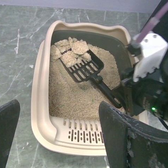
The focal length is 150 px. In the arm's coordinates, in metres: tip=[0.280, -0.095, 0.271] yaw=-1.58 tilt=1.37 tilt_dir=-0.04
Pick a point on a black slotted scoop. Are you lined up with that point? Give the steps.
Black slotted scoop: at (84, 70)
Where the gripper would land if lowered vertically: (48, 133)
Error right in the image ≈ 0.098 m
Error up in the image ≈ 0.193 m
Image right, in the arm's axes = (cos(yaw), sin(yaw)) = (cos(-1.58), sin(-1.58)) = (-0.009, -1.000)
Image up, in the arm's axes = (-sin(yaw), cos(yaw)) = (1.000, -0.009)
Move = error right * image right + error up * image up = 0.098 * (-0.009, -1.000) + 0.193 * (1.000, -0.009) = (0.192, -0.100) m
New position = tip + move = (0.280, -0.095) + (0.192, -0.100) = (0.472, -0.195) m
Length of the move = sqrt(0.192^2 + (-0.100)^2) = 0.216 m
Lined up (within 0.02 m)? 0.216 >= 0.02, so no
